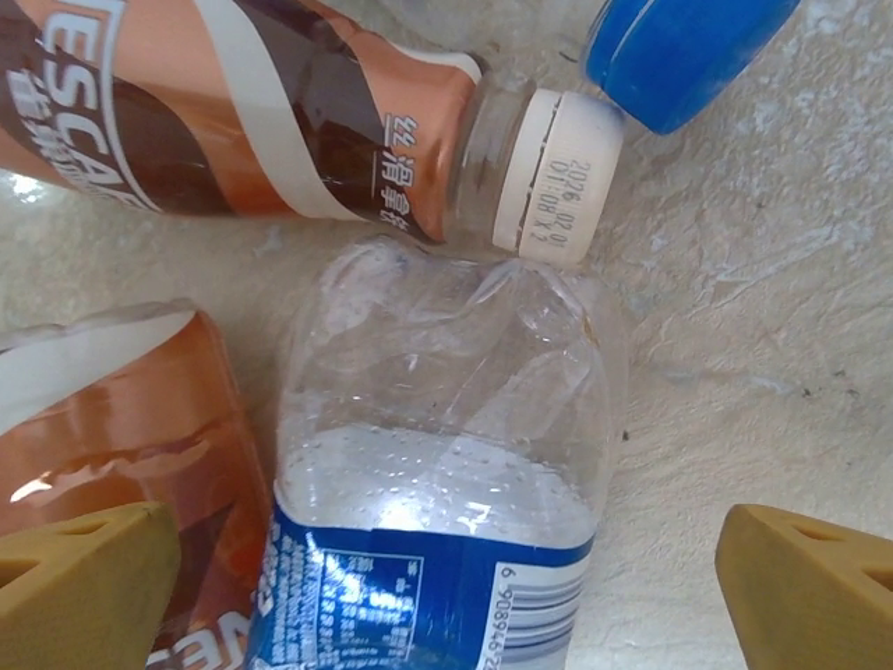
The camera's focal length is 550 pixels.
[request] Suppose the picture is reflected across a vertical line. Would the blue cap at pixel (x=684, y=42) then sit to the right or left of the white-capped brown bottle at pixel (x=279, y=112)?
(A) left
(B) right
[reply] (A)
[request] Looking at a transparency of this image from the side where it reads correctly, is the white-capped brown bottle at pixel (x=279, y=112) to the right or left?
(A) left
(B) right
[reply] (A)
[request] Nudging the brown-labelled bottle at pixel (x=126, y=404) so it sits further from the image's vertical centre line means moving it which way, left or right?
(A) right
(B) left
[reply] (B)
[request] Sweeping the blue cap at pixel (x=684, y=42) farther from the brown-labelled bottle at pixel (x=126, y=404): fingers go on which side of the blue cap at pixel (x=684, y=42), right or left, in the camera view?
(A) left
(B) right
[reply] (A)
